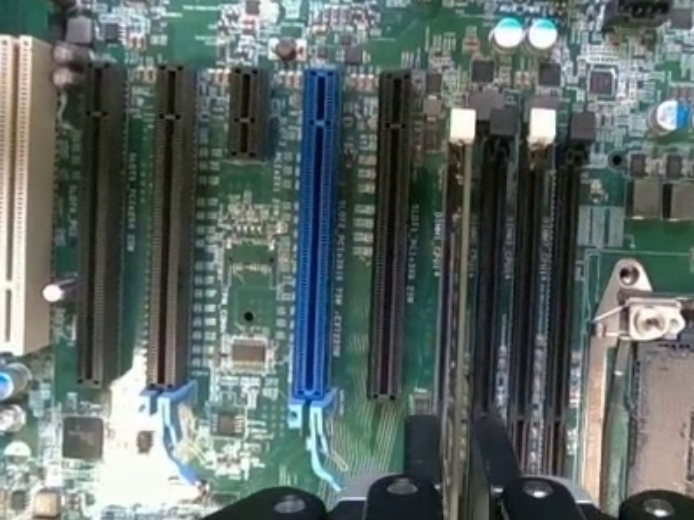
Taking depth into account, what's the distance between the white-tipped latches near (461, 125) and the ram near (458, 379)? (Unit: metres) 0.071m.
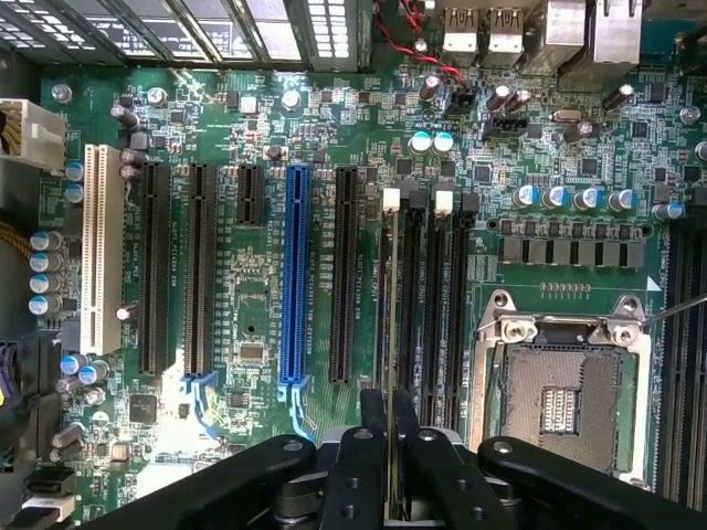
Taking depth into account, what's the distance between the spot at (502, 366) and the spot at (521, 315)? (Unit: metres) 0.024m.
